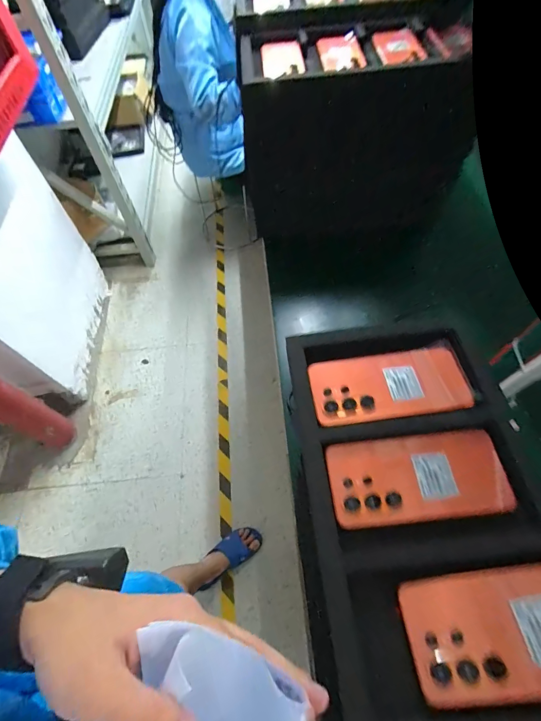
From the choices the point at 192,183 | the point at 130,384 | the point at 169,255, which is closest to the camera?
the point at 130,384

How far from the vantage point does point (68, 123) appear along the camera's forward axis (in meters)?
1.42

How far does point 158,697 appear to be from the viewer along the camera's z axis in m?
0.18

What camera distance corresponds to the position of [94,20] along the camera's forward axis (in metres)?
1.71

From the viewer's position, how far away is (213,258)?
77.78 inches

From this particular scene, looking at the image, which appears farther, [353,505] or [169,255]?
[169,255]

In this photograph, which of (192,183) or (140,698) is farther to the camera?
(192,183)

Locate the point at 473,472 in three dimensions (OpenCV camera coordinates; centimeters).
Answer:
(19.9, 10.9, 33.5)

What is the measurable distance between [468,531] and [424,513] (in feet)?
0.12

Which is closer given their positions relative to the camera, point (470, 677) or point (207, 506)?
point (470, 677)

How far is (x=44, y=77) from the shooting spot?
132.3cm

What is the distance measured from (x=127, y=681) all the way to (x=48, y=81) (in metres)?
1.94

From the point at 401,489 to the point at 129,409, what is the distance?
4.522 ft

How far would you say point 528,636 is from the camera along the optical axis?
0.875ft

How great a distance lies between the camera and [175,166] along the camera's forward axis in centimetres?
162.2

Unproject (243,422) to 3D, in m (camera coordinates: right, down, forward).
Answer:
(-0.116, 0.264, 1.467)

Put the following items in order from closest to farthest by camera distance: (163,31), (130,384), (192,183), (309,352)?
(309,352)
(163,31)
(130,384)
(192,183)

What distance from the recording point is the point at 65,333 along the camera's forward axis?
1.49 meters

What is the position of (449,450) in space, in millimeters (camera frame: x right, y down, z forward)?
(181, 91, 346)

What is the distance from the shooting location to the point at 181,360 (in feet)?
5.40

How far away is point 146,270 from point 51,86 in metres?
0.82

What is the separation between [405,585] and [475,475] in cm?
12.2

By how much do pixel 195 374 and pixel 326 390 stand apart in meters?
1.27
